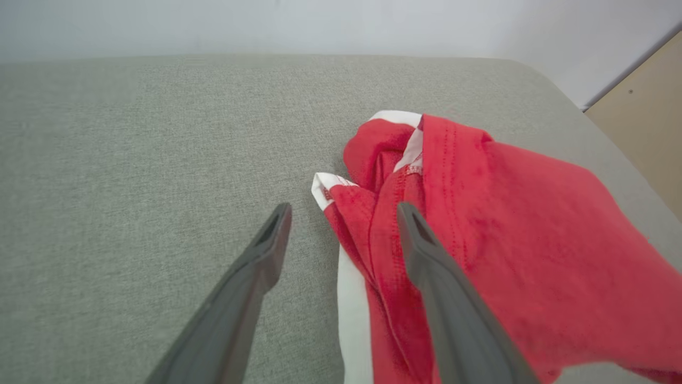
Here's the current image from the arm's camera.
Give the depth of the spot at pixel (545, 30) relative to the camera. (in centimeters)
The spot at pixel (545, 30) sits about 60.5 cm away.
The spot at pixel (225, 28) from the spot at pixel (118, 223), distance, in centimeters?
36.8 cm
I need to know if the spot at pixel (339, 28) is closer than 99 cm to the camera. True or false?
true
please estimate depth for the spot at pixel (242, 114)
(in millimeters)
Looks like 221 mm.
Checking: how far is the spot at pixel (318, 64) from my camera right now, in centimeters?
It's about 29.5 cm away.
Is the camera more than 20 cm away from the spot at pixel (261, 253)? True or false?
false
